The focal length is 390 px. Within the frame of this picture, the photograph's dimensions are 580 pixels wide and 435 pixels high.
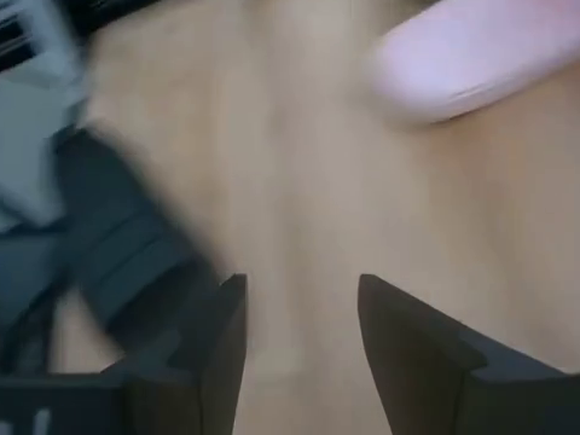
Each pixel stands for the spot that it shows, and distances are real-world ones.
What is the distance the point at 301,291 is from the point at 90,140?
0.219m

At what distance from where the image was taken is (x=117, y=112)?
0.386m

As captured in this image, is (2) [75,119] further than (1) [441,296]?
Yes

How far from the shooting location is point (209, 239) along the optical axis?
294 mm

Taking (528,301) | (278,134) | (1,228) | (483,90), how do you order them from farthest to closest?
(1,228) → (278,134) → (483,90) → (528,301)

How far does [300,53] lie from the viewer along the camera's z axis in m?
0.339

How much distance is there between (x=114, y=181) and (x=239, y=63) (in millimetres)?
161

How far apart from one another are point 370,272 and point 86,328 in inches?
8.73

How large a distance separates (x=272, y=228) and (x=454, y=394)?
8.74 inches

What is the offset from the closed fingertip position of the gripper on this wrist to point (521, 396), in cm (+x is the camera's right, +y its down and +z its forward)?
(2.3, 0.3, -6.0)

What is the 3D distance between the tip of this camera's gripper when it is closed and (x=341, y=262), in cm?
15.0

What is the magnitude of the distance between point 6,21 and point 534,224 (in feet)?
2.098

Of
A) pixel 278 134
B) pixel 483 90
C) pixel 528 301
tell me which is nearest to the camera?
pixel 528 301

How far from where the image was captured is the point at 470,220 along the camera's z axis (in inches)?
9.51

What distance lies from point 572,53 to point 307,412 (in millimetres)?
271

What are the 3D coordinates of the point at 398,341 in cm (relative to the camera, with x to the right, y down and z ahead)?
(2.2, 2.6, 8.2)

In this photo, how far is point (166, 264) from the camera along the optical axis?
23.9 centimetres

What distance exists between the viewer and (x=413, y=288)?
236 millimetres

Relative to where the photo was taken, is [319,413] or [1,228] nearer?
[319,413]

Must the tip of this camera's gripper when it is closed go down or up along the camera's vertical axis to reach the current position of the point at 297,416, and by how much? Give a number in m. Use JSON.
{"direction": "down", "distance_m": 0.097}

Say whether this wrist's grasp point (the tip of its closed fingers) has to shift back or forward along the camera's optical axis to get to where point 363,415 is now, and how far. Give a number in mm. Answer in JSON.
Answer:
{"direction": "forward", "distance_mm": 109}

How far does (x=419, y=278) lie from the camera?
0.238 metres

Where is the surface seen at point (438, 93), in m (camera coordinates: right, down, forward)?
(0.096, -0.080, 0.258)

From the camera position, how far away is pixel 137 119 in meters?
0.373

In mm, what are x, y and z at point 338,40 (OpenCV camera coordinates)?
(41, -149, 331)

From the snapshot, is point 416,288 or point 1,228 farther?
point 1,228

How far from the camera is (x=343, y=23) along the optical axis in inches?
13.22
